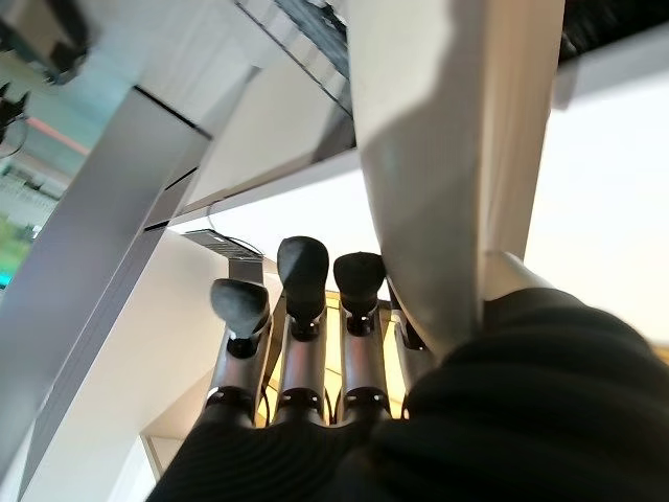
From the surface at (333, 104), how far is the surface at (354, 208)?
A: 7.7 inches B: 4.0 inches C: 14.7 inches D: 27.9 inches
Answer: A
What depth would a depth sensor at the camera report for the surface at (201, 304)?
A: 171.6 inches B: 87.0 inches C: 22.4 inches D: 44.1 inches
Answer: D
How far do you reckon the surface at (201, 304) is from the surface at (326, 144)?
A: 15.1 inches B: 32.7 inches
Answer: B
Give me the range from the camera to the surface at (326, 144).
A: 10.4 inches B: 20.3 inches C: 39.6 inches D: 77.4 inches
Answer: B
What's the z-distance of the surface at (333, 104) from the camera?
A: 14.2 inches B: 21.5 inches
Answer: B
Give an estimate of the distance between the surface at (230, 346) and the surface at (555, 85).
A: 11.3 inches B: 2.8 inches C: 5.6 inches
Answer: A
